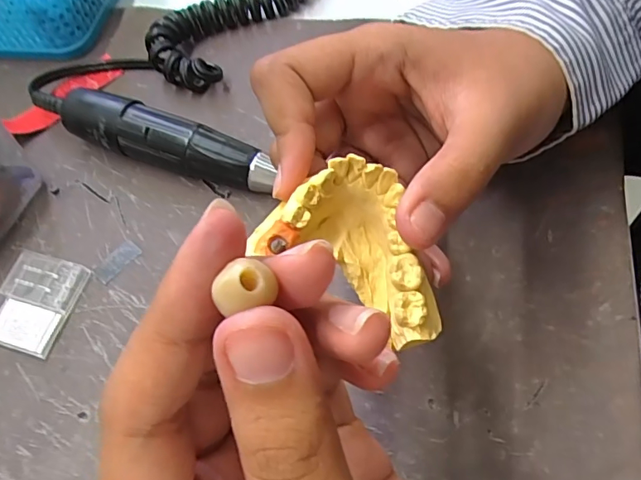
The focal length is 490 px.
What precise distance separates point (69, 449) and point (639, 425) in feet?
0.751

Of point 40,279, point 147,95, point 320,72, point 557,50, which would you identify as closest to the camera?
point 320,72

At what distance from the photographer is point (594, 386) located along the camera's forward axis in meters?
0.199

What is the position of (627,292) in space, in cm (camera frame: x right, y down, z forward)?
(13.4, 2.3, 21.4)

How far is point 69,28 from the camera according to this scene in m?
0.283

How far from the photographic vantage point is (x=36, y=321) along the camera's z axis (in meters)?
0.221

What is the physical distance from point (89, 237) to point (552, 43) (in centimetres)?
22.2

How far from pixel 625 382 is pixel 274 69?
0.183 meters

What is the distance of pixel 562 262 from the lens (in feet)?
0.732

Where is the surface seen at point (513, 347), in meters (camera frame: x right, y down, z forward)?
(0.082, 0.046, 0.208)

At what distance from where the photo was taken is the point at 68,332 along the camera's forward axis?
0.223 meters

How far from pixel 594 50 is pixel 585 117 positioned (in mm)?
26

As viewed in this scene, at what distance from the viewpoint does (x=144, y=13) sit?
1.031 ft

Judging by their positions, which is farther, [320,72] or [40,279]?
[40,279]

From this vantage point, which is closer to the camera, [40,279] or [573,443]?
[573,443]

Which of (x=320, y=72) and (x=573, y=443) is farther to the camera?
(x=573, y=443)

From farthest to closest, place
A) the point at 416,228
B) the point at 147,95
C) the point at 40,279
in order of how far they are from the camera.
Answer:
the point at 147,95
the point at 40,279
the point at 416,228

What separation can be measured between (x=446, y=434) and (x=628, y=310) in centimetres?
9.6

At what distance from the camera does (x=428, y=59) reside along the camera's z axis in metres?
0.165

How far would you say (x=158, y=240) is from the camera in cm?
24.0

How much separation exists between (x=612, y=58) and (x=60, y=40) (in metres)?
0.287

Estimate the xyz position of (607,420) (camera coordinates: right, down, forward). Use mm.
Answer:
(113, 71, 193)

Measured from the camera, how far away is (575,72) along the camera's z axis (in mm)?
181
